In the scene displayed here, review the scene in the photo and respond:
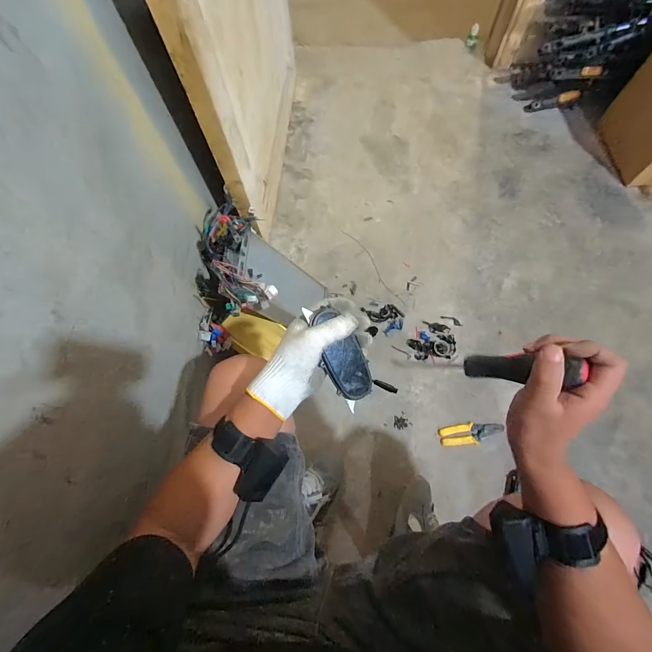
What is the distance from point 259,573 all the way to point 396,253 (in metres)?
0.867

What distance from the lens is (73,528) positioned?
392 mm

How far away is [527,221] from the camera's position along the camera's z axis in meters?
1.066

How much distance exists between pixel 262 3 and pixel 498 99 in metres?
0.844

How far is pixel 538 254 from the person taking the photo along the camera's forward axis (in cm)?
106.9

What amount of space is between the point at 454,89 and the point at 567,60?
349mm

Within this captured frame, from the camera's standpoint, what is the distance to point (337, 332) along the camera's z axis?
40.2 cm

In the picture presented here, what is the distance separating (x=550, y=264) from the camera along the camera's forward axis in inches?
40.79

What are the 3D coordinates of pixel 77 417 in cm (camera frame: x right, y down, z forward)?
(-30.8, 11.3, 40.5)

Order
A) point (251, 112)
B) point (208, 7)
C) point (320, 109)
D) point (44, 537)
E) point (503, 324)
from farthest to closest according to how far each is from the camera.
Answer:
point (320, 109), point (503, 324), point (251, 112), point (208, 7), point (44, 537)

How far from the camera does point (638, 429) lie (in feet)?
2.581

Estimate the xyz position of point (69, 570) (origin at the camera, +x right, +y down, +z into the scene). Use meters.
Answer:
(-0.300, 0.286, 0.381)

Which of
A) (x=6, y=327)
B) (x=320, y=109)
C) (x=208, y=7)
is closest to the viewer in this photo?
(x=6, y=327)

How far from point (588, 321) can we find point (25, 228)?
1194 mm

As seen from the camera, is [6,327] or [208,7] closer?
[6,327]

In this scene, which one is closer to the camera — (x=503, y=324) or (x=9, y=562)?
(x=9, y=562)

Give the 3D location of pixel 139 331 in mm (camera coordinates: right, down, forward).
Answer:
(-301, 9, 528)

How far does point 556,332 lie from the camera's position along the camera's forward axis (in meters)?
0.891

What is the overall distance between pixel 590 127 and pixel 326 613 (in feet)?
5.208

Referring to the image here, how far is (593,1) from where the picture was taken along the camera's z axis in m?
0.969

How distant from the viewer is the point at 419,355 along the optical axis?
0.901 meters

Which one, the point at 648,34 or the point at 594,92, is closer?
the point at 648,34

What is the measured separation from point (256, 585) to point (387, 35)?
276.7cm
